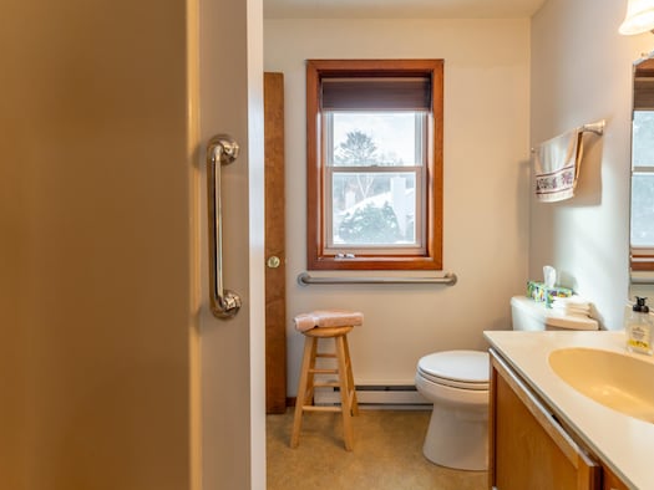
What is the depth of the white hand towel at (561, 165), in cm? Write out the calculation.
Opposite edges: (559, 135), (552, 203)
Real size ≈ 32.7 cm
Size in pixels = √((559 − 552)² + (203 − 135)²) = 68 px
Focal length ≈ 350 px
Distance = focal length × real size ÷ size in pixels = 350 × 32.7 ÷ 68 = 168.3 cm
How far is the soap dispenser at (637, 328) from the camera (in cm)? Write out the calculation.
Opposite edges: (639, 296), (639, 353)
Real size ≈ 17.7 cm
Size in pixels = 353 − 296 = 57 px
Distance = focal length × real size ÷ size in pixels = 350 × 17.7 ÷ 57 = 108.7 cm
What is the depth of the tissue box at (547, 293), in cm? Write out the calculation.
Opposite edges: (527, 283), (573, 293)
Real size ≈ 23.5 cm
Size in pixels = √((573 − 527)² + (293 − 283)²) = 47 px
Distance = focal length × real size ÷ size in pixels = 350 × 23.5 ÷ 47 = 175.0 cm
